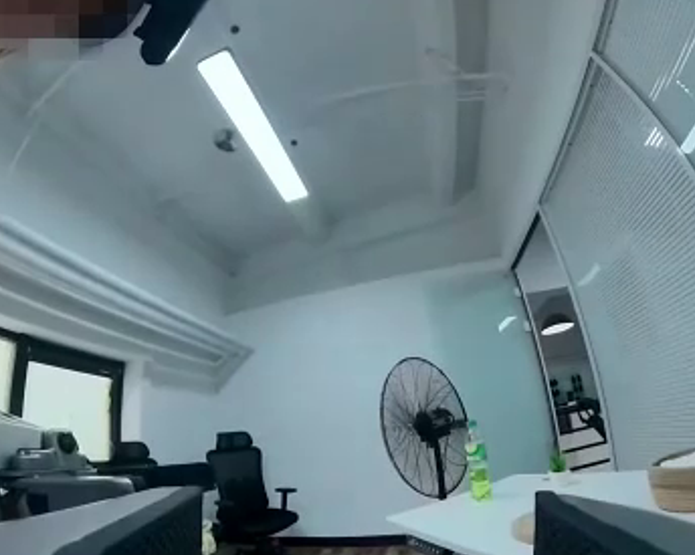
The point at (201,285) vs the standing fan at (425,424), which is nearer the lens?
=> The standing fan at (425,424), I think.
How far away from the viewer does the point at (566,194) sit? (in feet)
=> Roughly 5.3ft from the viewpoint.
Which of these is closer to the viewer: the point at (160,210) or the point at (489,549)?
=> the point at (489,549)
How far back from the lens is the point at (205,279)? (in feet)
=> The point at (205,279) sits about 10.7ft away.
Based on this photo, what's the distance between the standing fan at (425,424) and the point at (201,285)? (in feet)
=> Straight line: 8.8ft.
